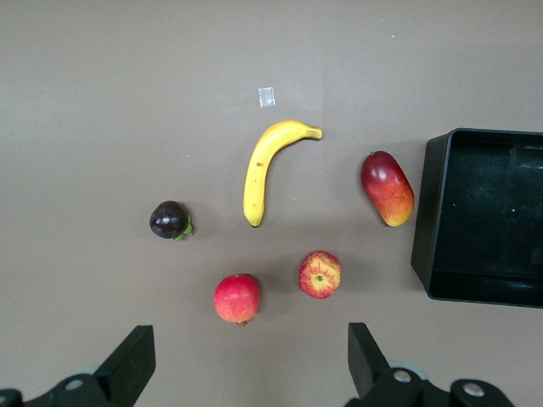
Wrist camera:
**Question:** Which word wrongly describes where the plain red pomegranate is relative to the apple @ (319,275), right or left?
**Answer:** right

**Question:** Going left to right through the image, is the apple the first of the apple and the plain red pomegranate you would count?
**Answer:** no

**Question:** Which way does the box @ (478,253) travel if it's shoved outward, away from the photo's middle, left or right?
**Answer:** right

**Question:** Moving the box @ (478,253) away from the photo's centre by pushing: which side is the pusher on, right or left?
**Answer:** left

